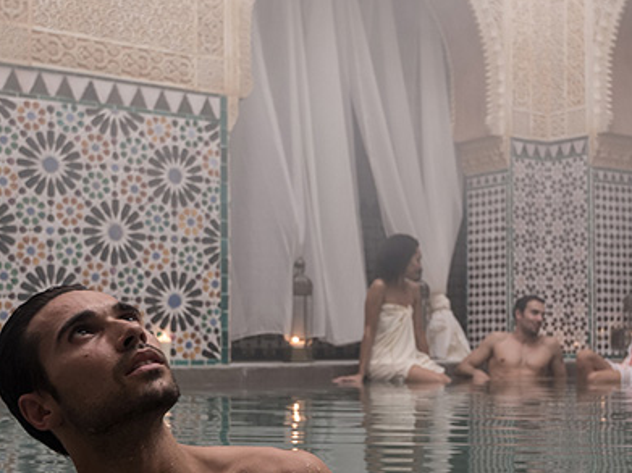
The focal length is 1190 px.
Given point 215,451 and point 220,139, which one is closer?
point 215,451

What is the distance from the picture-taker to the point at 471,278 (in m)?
6.93

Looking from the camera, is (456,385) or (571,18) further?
(571,18)

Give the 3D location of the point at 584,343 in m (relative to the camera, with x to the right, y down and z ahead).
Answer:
(1.52, 0.60, 6.61)

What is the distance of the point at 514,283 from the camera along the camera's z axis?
22.1 ft

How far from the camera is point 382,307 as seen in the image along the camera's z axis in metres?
5.66

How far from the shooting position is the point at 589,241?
22.0ft

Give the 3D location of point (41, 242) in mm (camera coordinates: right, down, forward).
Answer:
(-1180, 32, 5239)

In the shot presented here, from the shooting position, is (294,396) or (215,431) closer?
(215,431)

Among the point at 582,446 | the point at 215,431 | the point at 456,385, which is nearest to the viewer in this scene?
the point at 582,446

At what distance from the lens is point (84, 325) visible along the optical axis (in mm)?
1260

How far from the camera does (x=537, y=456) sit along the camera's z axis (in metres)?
2.12

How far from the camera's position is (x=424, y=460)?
2.10m

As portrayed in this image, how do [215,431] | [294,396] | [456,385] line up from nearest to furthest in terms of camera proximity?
1. [215,431]
2. [294,396]
3. [456,385]

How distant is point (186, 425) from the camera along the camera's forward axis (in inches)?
121

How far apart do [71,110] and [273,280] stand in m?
1.41

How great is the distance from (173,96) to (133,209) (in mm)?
576

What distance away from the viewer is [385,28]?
6.79 m

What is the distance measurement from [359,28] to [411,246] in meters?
1.65

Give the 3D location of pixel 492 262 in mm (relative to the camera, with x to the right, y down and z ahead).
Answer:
(1023, 149, 6837)

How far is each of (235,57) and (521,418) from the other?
3179 millimetres

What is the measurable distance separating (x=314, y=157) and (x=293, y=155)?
0.12 m

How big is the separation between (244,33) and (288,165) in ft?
2.69
